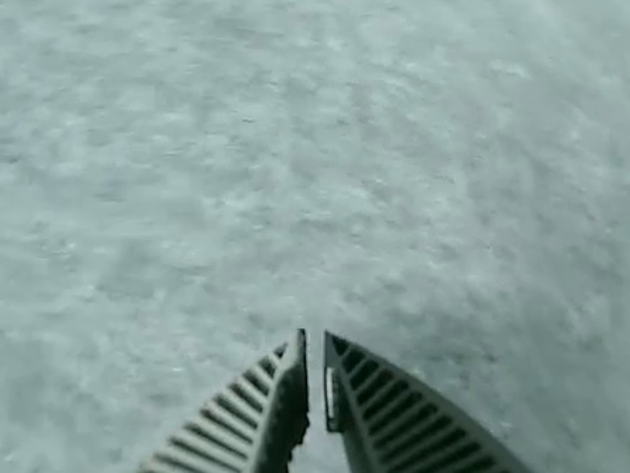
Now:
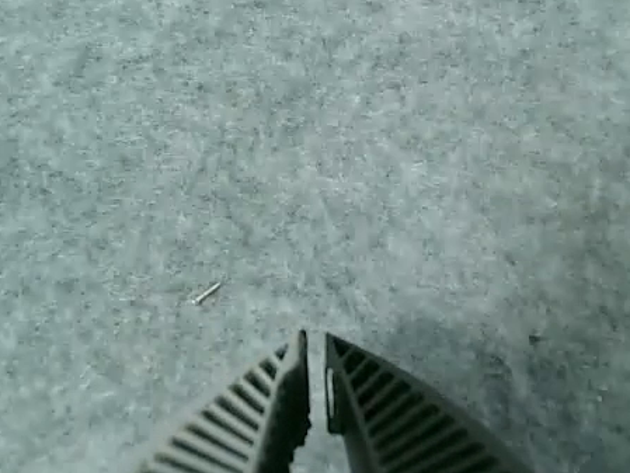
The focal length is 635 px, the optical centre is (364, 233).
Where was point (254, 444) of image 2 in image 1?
on the gripper
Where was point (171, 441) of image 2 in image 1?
on the gripper
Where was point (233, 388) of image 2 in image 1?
on the gripper
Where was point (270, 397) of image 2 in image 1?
on the gripper
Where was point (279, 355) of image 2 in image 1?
on the gripper
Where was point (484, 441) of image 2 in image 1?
on the gripper
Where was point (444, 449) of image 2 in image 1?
on the gripper
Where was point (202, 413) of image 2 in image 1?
on the gripper
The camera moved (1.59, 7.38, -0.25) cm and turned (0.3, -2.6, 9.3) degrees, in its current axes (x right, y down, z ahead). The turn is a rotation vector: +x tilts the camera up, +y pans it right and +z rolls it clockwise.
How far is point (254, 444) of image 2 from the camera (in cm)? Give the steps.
Match in image 1: it moves with the camera, so can't triangulate
Estimated depth ≈ 9.2 cm
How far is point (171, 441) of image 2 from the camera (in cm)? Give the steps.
Match in image 1: it moves with the camera, so can't triangulate
Estimated depth ≈ 9.1 cm
